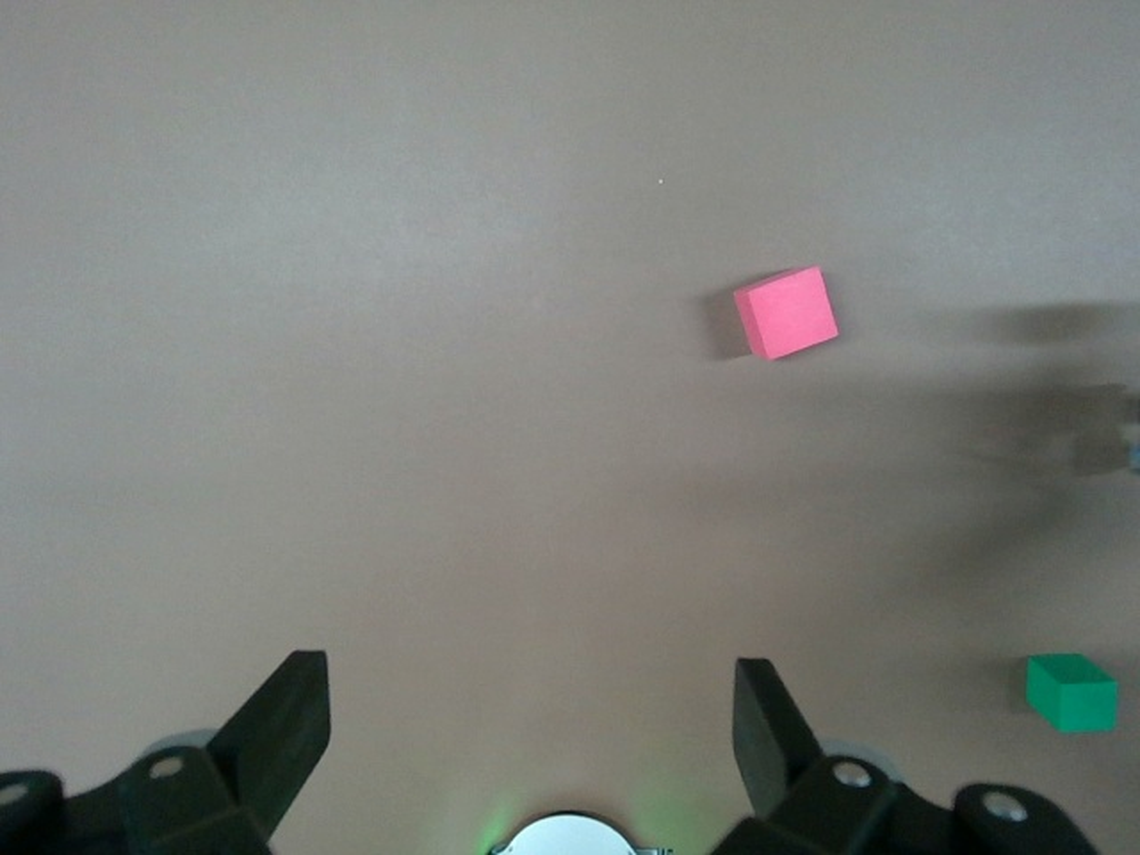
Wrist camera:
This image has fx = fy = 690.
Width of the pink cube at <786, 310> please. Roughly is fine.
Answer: 7 cm.
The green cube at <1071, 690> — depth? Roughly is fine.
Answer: 62 cm.
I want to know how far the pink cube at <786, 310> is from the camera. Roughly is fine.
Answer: 56 cm.
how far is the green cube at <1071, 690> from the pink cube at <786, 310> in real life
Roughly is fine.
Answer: 44 cm.
